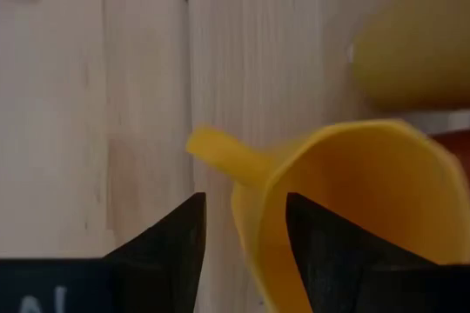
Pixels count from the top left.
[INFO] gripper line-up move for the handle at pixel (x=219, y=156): left by 0.5 in / up by 0.8 in
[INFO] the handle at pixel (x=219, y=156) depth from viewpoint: 4.2 in
